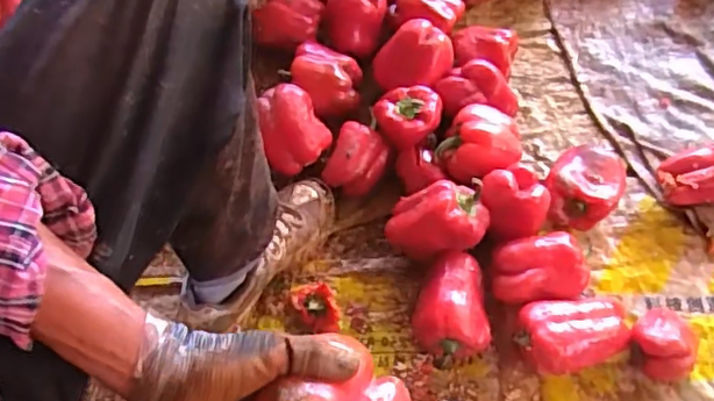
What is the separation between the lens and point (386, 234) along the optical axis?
844mm

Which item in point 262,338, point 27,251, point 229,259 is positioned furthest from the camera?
point 229,259

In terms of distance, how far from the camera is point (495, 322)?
2.673 feet

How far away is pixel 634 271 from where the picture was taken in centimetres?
86.6

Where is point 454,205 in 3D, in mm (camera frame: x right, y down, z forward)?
(114, 6, 786)

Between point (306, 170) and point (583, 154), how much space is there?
0.366 meters

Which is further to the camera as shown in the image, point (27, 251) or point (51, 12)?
point (51, 12)

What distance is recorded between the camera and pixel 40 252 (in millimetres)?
378

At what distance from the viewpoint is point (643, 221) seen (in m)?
0.897

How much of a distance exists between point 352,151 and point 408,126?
8.2 cm

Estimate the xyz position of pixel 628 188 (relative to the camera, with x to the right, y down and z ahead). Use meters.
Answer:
(0.372, -0.015, 0.925)

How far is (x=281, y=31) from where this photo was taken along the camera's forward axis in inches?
38.63

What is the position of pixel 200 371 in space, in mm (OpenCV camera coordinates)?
(-96, 104, 393)

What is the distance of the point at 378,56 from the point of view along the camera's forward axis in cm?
92.1

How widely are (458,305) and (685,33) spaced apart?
0.608 meters

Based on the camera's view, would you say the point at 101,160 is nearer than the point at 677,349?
Yes

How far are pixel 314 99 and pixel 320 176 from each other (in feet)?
0.400

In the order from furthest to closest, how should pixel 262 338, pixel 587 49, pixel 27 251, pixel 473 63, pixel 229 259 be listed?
pixel 587 49, pixel 473 63, pixel 229 259, pixel 262 338, pixel 27 251

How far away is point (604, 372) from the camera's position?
80.4 centimetres

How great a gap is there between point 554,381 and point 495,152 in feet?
0.944

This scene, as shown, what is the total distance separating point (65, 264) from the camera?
38.9 centimetres

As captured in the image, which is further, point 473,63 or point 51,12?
point 473,63

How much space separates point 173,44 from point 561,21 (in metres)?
0.765
